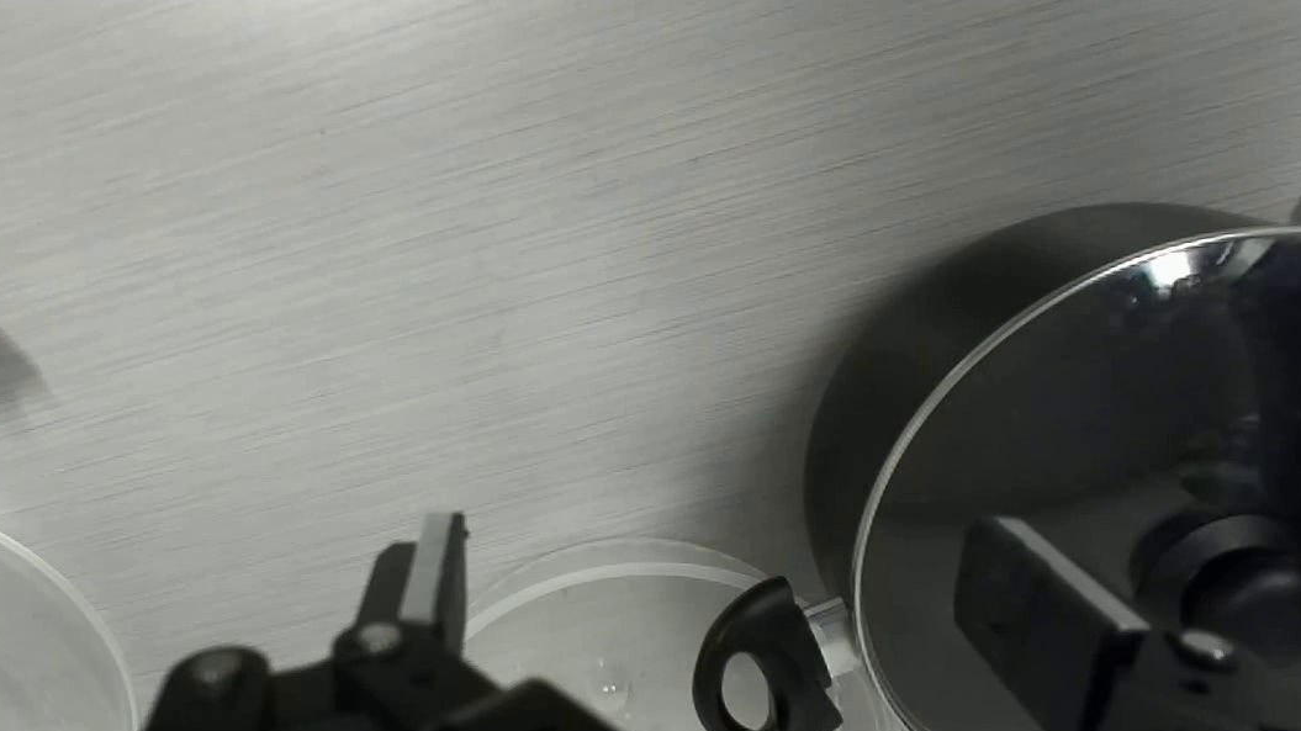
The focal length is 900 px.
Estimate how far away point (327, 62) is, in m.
0.38
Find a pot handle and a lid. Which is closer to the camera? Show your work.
Pot handle: pixel (760, 630), depth ≈ 36.5 cm
Lid: pixel (1121, 427), depth ≈ 33.1 cm
Compare the depths: 33.1 < 36.5
Closer to the camera: lid
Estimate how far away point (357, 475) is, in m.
0.45
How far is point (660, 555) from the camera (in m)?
0.45
